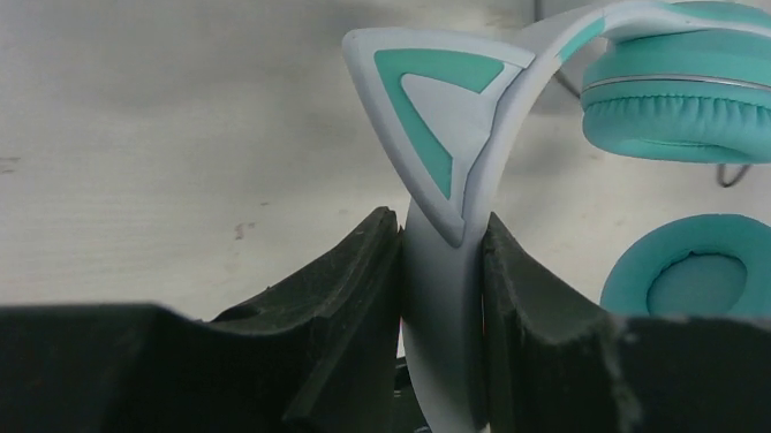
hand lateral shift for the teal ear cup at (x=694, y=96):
8.2 centimeters to the right
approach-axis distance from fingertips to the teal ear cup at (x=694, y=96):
3.9 centimeters
